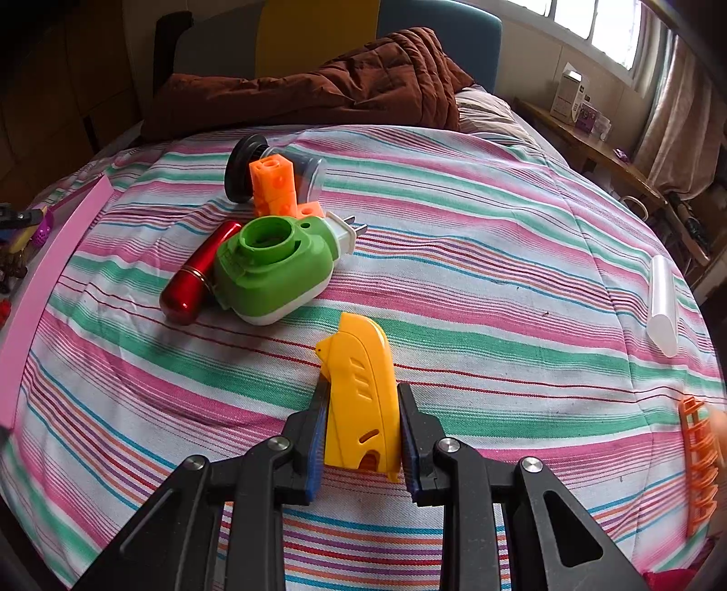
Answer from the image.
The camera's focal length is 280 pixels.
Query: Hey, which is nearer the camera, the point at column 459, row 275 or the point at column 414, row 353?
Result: point at column 414, row 353
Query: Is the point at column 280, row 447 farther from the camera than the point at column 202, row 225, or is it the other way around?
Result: point at column 202, row 225
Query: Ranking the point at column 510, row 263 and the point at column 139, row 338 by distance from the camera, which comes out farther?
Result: point at column 510, row 263
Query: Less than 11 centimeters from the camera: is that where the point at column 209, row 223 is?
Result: no
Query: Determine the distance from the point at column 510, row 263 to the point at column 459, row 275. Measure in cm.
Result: 5.0
